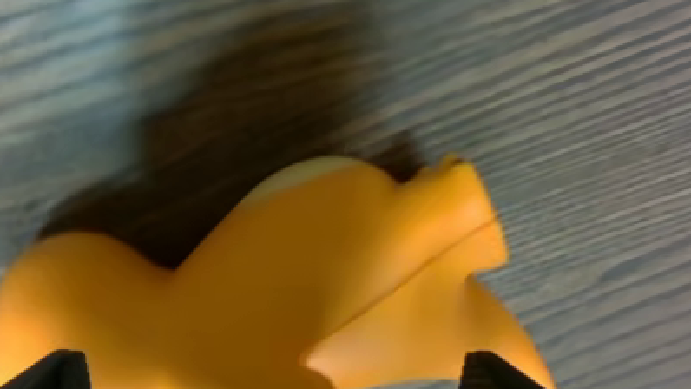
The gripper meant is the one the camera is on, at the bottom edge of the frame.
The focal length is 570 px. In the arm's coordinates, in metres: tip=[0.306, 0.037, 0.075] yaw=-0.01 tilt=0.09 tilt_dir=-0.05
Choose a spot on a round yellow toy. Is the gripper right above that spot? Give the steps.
Round yellow toy: pixel (325, 303)
Spot straight below the gripper: (251, 274)
Error right in the image ~ 0.015 m
Error up in the image ~ -0.002 m
Image right, in the arm's axes = (cos(yaw), sin(yaw)) = (cos(-0.01), sin(-0.01)) = (1.000, -0.010)
Image up, in the arm's axes = (-sin(yaw), cos(yaw)) = (0.010, 1.000)
Move = error right * image right + error up * image up = 0.015 * (1.000, -0.010) + (-0.002) * (0.010, 1.000) = (0.015, -0.002) m
Goal = tip + move = (0.306, 0.037) + (0.015, -0.002) = (0.321, 0.035) m
Length of the move = sqrt(0.015**2 + (-0.002)**2) = 0.015 m
Lined up (within 0.02 m)? 0.015 < 0.02, so yes
